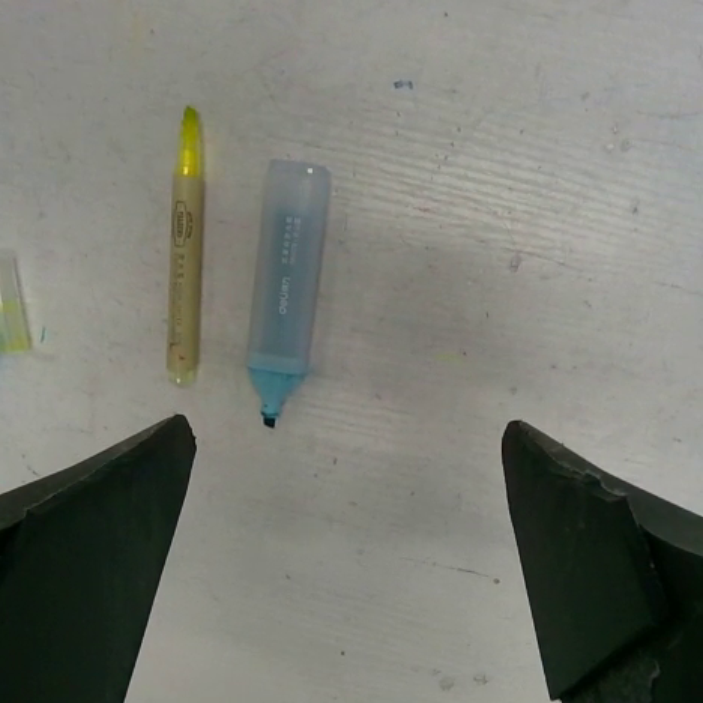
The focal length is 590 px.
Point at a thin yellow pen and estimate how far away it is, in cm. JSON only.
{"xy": [187, 179], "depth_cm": 22.0}
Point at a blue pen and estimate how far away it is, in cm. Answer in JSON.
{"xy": [298, 187], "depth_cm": 21.7}
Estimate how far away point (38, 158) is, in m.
0.233
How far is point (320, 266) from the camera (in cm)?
22.8
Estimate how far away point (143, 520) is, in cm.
12.0
